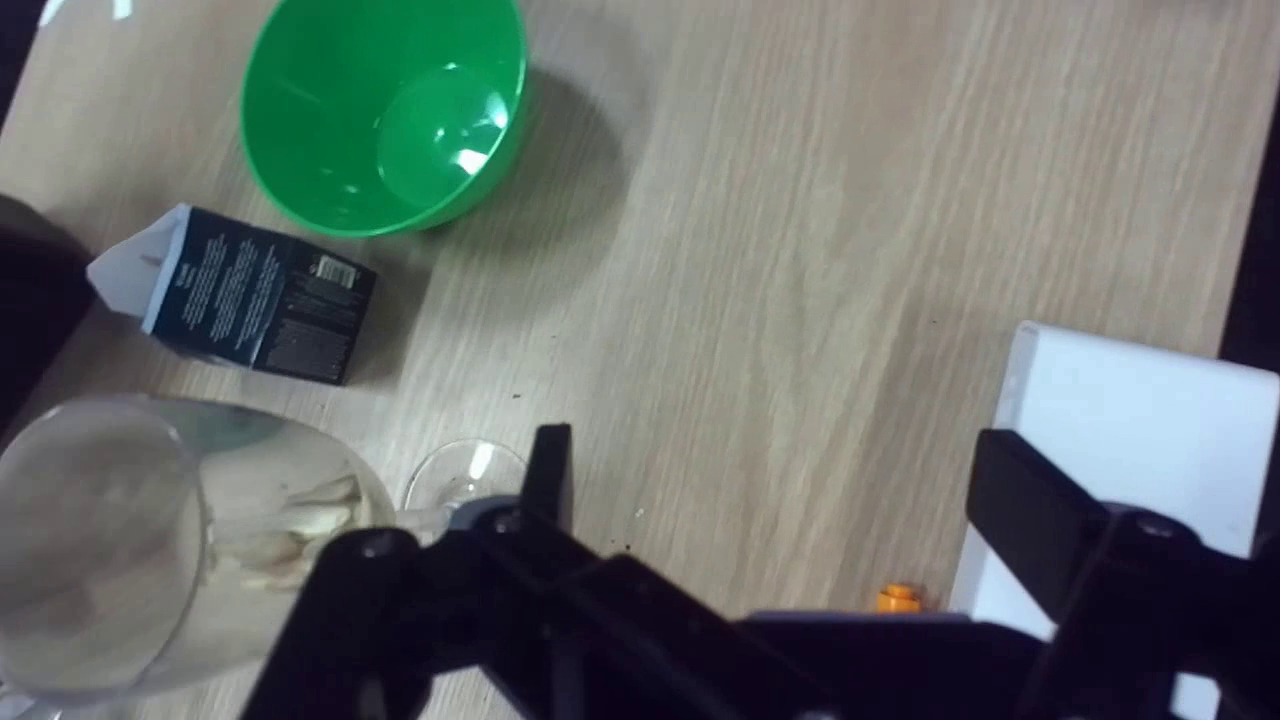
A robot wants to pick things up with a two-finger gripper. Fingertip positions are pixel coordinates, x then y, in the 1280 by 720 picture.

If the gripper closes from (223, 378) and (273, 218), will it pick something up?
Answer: Yes

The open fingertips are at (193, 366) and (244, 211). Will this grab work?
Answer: Yes

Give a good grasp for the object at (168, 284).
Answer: [[199, 370], [250, 212]]

